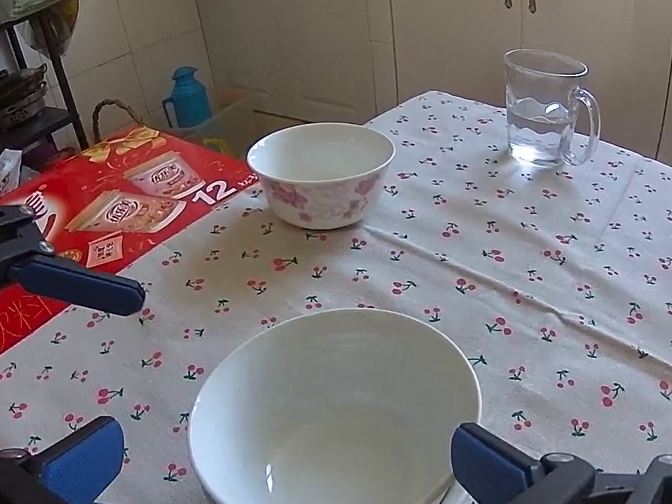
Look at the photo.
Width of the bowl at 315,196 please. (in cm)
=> The bowl at 315,196: about 8.8 centimeters.
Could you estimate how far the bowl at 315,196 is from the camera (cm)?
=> Roughly 34.7 centimeters from the viewpoint.
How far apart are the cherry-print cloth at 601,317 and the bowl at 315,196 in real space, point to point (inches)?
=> 8.3 inches
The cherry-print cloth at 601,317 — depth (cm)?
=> About 28.7 centimeters from the camera.
